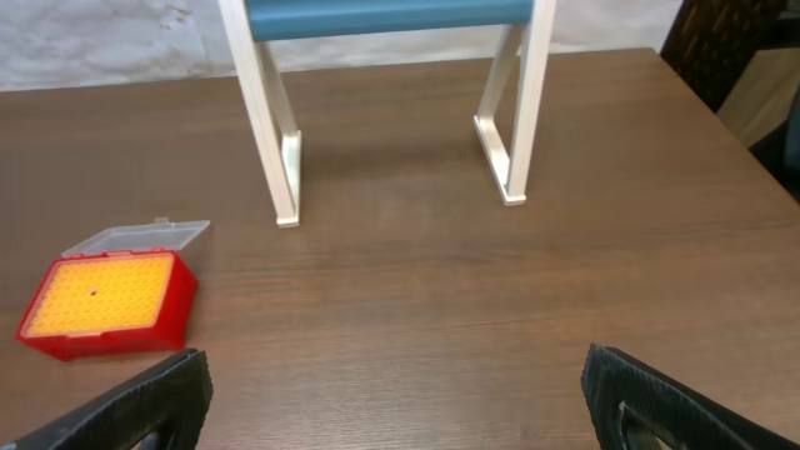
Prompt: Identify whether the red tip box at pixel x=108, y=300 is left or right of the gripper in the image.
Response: Left

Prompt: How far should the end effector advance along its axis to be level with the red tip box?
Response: 0.230 meters

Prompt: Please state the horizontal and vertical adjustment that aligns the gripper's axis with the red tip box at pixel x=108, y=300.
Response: 0.281 meters left / 0.171 meters down

